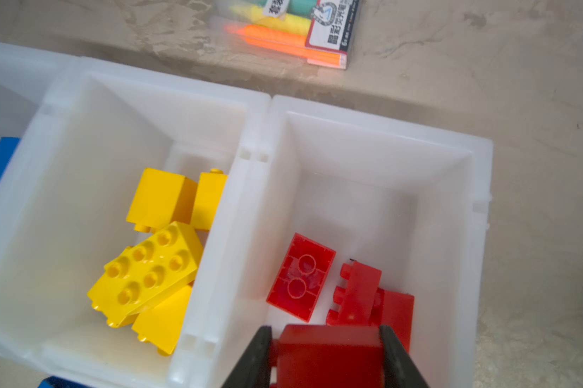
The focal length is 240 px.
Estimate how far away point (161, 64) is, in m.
0.239
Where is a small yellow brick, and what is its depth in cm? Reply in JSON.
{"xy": [155, 267], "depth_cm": 14.2}
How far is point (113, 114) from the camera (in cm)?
15.8
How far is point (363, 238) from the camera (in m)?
0.191
